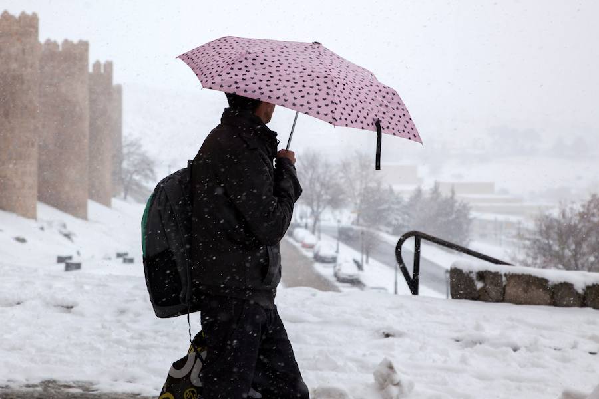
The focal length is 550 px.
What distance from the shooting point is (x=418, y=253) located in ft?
18.6

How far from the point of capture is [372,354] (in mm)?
3832

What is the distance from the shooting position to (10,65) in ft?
73.8

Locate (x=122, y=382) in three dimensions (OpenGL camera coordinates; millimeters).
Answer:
(-1026, -1057, -3197)

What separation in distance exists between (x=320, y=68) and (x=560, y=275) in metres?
3.96

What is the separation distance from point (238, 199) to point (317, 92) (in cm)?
50

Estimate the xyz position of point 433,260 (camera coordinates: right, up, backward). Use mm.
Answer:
(11446, -5198, -47188)

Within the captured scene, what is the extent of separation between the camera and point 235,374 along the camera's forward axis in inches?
76.8

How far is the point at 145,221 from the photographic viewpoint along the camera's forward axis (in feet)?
6.42

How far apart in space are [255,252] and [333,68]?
809 millimetres

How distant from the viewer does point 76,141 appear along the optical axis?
28562 millimetres

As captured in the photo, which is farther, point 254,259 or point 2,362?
point 2,362

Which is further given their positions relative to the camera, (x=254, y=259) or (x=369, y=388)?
(x=369, y=388)

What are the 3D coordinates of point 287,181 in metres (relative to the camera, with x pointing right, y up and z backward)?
(-0.04, 0.07, -1.99)

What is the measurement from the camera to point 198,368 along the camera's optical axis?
2.10m

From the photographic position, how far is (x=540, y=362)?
12.3 ft

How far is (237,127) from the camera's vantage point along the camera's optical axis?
6.54 ft

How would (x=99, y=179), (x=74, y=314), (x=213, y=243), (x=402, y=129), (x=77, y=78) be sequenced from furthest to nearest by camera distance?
(x=99, y=179), (x=77, y=78), (x=74, y=314), (x=402, y=129), (x=213, y=243)

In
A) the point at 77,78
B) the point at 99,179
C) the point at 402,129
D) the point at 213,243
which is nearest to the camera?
the point at 213,243

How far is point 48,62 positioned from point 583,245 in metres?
30.9

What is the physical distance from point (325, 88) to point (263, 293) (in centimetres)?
79

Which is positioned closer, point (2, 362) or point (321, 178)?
point (2, 362)

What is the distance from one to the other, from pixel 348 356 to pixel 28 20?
2348 cm
